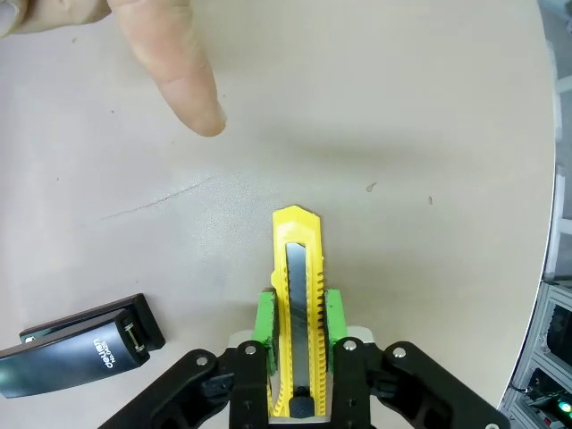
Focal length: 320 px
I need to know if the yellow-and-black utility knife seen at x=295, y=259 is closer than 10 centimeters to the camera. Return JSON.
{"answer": false}
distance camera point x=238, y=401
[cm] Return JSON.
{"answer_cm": 8.0}
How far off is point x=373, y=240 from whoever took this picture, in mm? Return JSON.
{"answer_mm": 160}
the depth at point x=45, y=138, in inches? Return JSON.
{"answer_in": 6.0}
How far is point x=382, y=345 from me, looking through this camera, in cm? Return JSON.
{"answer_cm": 16.7}
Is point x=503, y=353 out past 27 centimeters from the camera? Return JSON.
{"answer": false}
